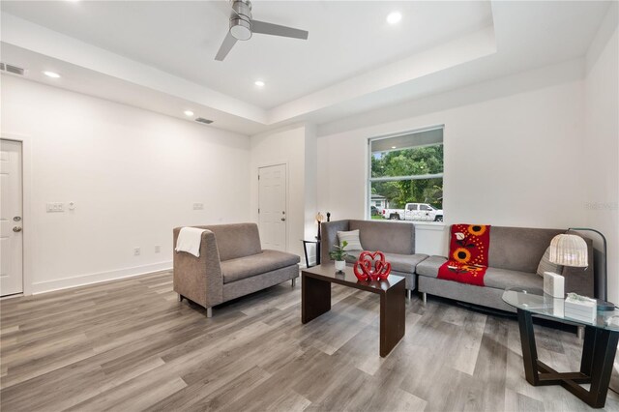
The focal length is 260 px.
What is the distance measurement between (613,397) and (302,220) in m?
4.02

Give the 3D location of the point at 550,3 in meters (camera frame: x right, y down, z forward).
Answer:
(1.98, -1.66, 2.09)

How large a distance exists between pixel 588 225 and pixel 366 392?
115 inches

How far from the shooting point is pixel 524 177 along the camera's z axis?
10.3 feet

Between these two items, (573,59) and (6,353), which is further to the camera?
(573,59)

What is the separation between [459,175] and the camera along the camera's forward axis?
141 inches

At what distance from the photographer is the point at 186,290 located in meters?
2.95

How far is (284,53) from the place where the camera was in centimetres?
318

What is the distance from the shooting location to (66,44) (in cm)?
281

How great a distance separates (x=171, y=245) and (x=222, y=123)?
2484mm

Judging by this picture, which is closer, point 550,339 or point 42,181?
point 550,339

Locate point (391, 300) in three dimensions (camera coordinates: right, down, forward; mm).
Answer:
(682, 787, 2131)

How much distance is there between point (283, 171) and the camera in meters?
5.24

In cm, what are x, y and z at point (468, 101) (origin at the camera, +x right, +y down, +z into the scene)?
(219, -144, 351)

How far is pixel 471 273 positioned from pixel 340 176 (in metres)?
2.71

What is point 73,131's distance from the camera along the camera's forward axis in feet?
12.0

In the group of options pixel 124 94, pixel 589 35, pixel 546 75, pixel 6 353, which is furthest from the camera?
pixel 124 94

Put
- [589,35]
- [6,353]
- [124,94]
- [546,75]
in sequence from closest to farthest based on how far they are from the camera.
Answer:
1. [6,353]
2. [589,35]
3. [546,75]
4. [124,94]

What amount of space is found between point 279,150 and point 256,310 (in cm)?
340

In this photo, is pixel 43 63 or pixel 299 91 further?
pixel 299 91

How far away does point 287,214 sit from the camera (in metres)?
5.20

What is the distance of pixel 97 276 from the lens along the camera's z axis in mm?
3814

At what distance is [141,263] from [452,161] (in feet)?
16.9
